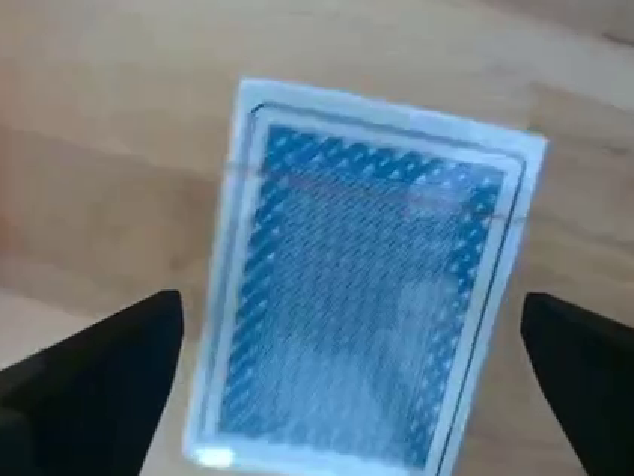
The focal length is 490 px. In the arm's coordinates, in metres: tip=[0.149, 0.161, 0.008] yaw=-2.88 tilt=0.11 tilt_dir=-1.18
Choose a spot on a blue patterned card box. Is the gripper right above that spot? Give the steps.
Blue patterned card box: pixel (366, 283)
Where the gripper would land: (354, 288)
Gap right in the image ≈ 0.002 m
Gap up in the image ≈ 0.001 m
Image right, in the arm's axes = (cos(yaw), sin(yaw)) = (cos(-2.88), sin(-2.88)) = (-0.966, -0.259)
Image up, in the arm's axes = (-sin(yaw), cos(yaw)) = (0.259, -0.966)
Move = gap right × image right + gap up × image up = 0.002 × (-0.966, -0.259) + 0.001 × (0.259, -0.966) = (-0.002, -0.001) m
Target = tip + move = (0.149, 0.161) + (-0.002, -0.001) = (0.147, 0.160) m
Length of the move = √((-0.002)² + (-0.001)²) = 0.002 m
Lined up (within 0.02 m)? 0.002 < 0.02, so yes
